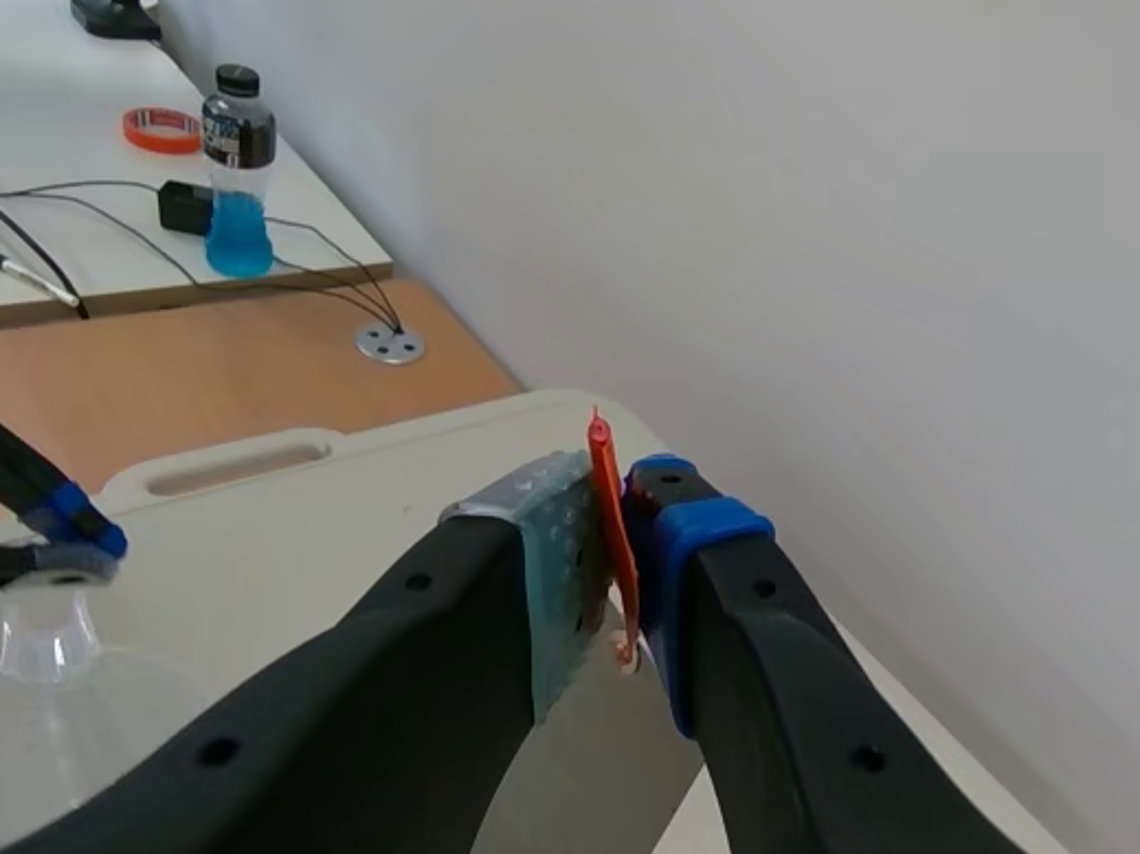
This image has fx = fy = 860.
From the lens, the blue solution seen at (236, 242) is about 95 cm away.
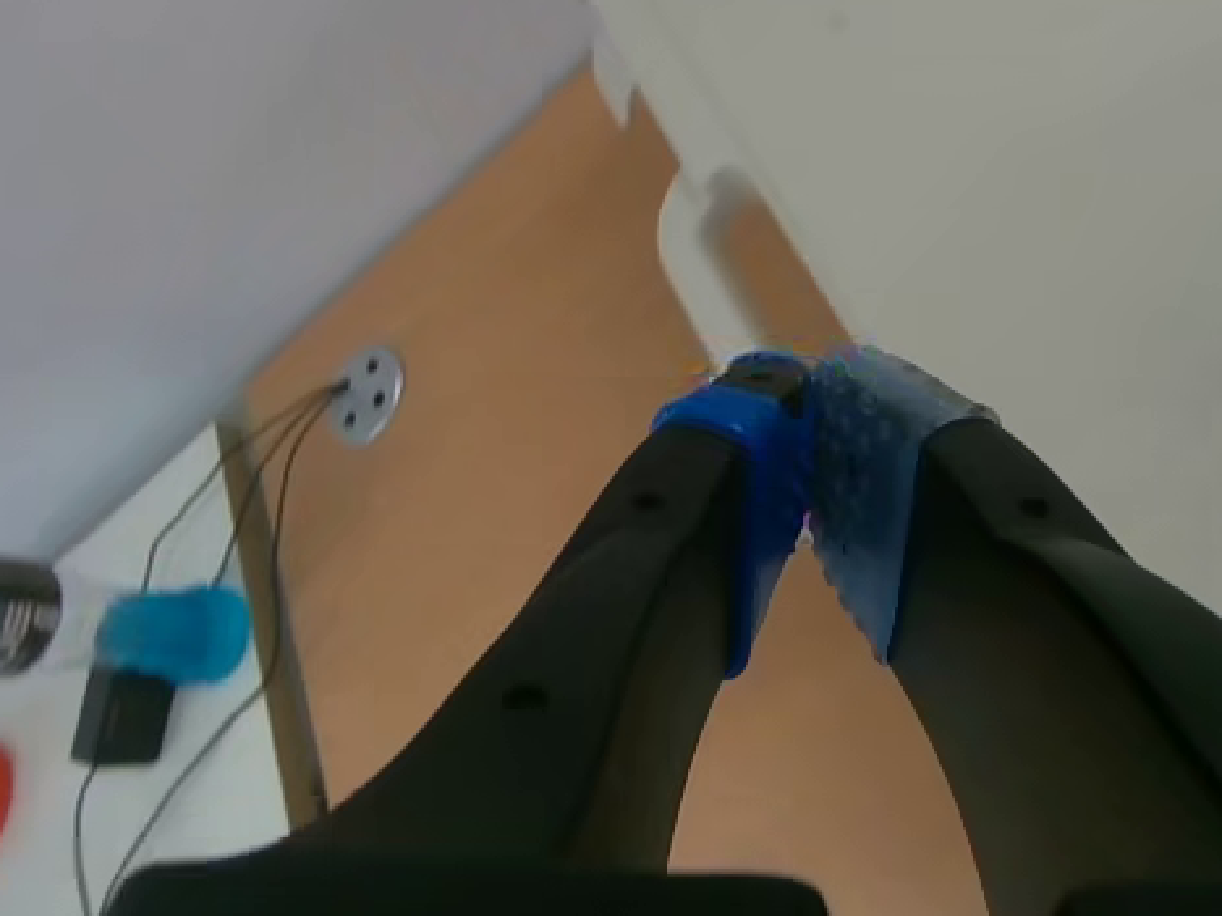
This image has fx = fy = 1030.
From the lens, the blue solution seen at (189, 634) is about 70 cm away.
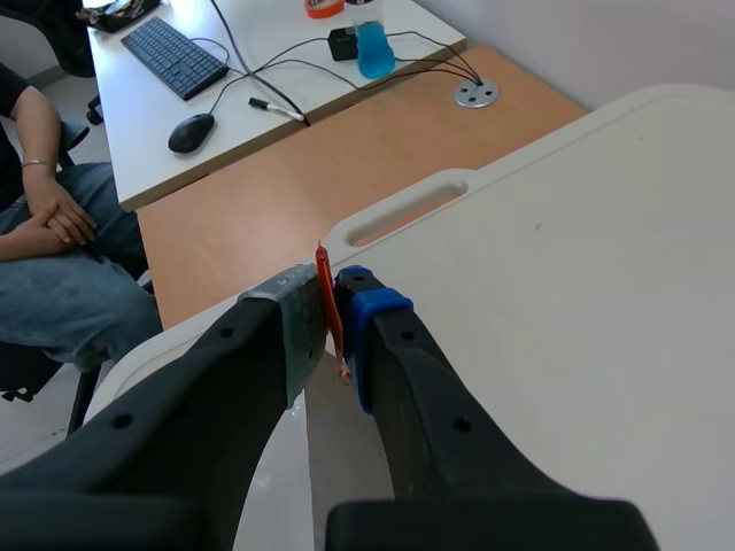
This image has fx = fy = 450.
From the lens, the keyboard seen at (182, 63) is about 97 cm away.
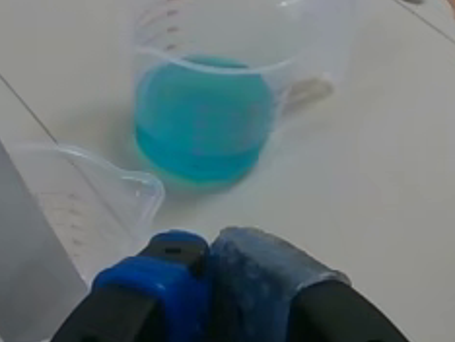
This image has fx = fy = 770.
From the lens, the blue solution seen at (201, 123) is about 37 cm away.
